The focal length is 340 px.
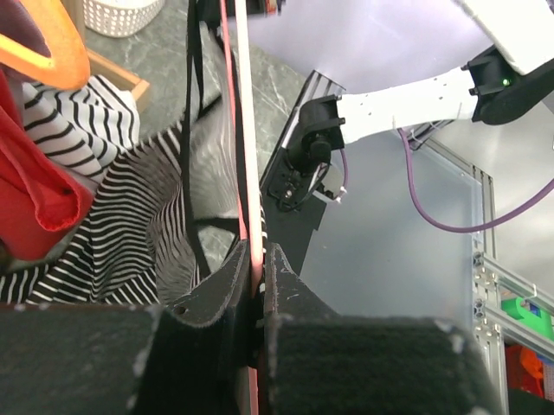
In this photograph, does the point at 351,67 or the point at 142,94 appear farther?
the point at 351,67

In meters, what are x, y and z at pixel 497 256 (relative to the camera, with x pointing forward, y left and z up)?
(0.801, -0.529, -0.112)

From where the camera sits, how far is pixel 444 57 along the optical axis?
2.336 feet

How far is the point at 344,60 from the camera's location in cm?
77.1

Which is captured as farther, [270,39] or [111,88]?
[270,39]

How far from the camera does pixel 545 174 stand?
35.86 inches

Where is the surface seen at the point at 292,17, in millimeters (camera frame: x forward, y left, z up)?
(721, -35, 412)

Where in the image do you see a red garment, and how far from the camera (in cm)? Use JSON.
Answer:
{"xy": [35, 181], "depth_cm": 25.5}

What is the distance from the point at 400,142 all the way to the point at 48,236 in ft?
2.50

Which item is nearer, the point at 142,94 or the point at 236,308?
the point at 236,308

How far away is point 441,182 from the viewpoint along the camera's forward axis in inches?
32.96

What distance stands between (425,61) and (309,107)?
364mm

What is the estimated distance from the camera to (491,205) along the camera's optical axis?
884 millimetres

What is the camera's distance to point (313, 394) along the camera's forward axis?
0.03 m

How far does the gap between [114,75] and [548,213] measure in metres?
1.20

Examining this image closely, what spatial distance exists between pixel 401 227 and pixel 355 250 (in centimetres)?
14.4

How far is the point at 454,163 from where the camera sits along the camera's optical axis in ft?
2.93

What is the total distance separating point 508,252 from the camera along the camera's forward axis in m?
1.20
